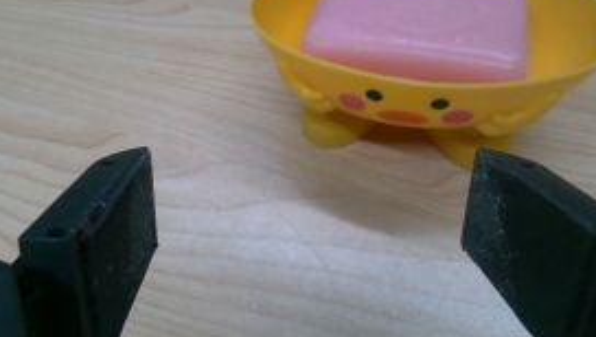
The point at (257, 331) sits 6.6 inches from the camera.
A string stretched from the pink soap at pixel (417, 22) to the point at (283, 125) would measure 3.0 inches.
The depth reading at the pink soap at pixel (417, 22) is 6.6 inches.
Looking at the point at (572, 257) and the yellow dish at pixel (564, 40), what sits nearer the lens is the point at (572, 257).
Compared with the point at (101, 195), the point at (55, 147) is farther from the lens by 5.6 inches.
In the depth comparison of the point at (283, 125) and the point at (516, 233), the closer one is the point at (516, 233).
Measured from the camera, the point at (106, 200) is 3.1 inches away.
